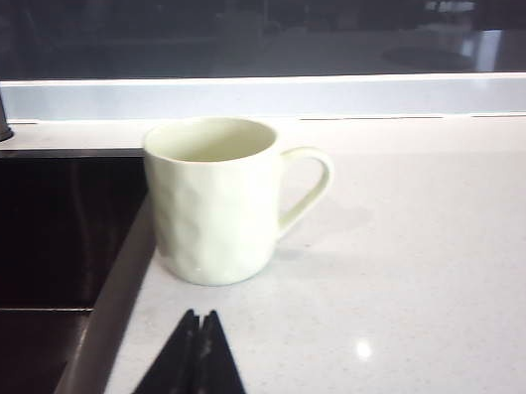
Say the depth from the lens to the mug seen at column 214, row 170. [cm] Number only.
25

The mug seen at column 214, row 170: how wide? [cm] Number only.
12

